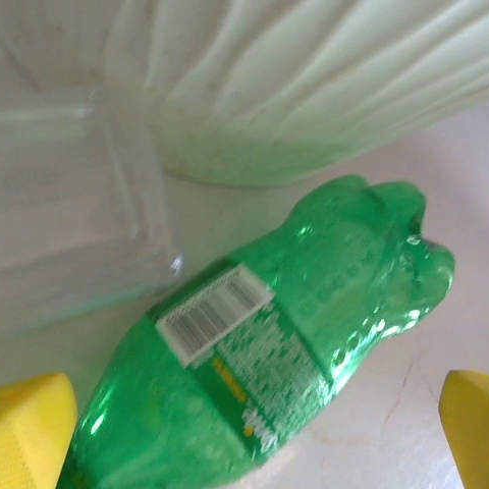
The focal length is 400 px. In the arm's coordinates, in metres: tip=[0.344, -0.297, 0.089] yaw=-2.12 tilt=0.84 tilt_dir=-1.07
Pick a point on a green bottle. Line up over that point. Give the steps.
Green bottle: pixel (311, 326)
Going straight down, the gripper lands at: (235, 388)
Gap right in the image ≈ 0.022 m
Gap up in the image ≈ 0.016 m
Image right, in the arm's axes = (cos(yaw), sin(yaw)) = (cos(-2.12), sin(-2.12)) = (-0.522, -0.853)
Image up, in the arm's axes = (-sin(yaw), cos(yaw)) = (0.853, -0.522)
Move = gap right · image right + gap up · image up = 0.022 · (-0.522, -0.853) + 0.016 · (0.853, -0.522) = (0.002, -0.027) m
New position = tip + move = (0.344, -0.297) + (0.002, -0.027) = (0.346, -0.324) m
Length of the move = √(0.002² + (-0.027)²) = 0.027 m
Lined up before moving (within 0.02 m)? 0.027 ≥ 0.02, so no
